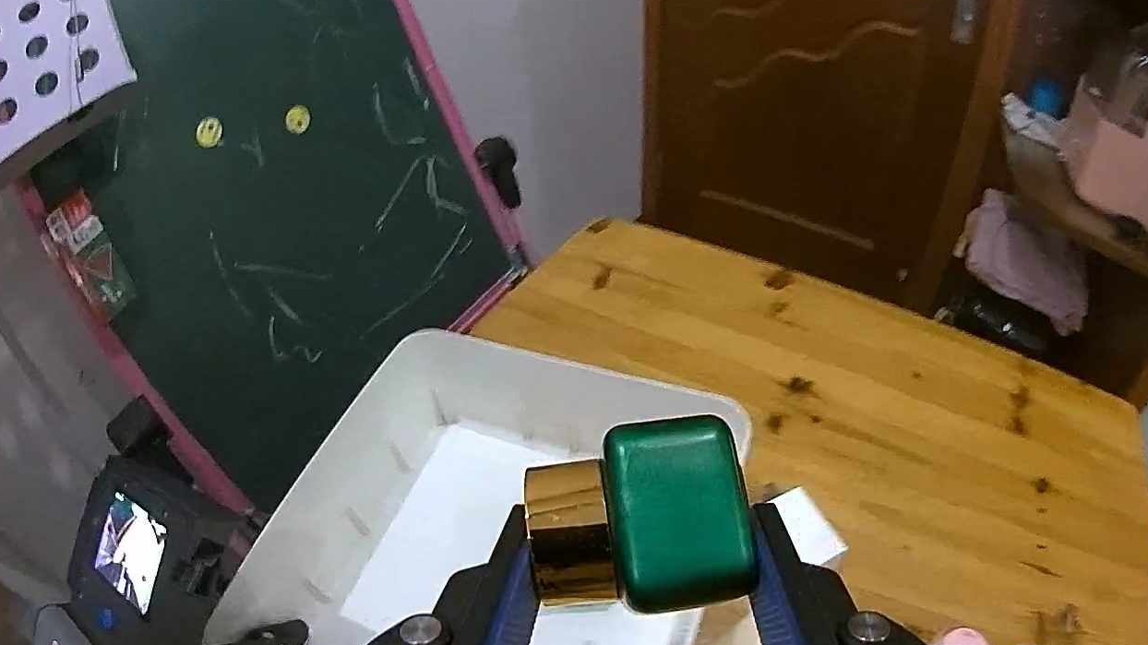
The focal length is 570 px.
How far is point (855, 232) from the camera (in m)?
1.440
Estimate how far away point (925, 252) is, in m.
1.350
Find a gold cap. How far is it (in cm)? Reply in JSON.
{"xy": [568, 530], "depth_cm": 10.7}
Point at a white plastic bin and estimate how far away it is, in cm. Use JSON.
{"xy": [409, 493], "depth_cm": 38.5}
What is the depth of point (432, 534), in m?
0.363
